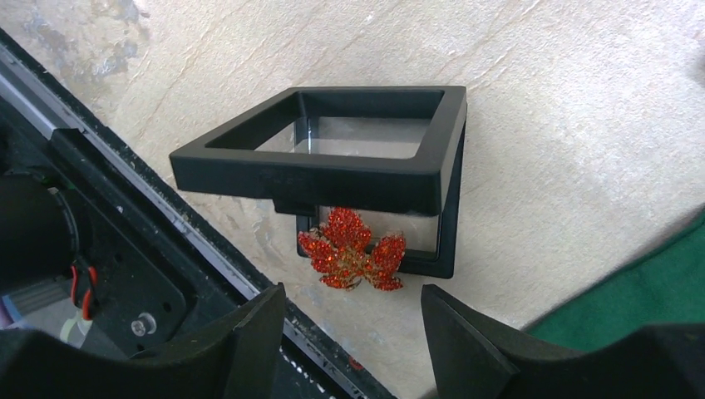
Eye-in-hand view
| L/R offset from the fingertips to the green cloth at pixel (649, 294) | right 10.6 cm |
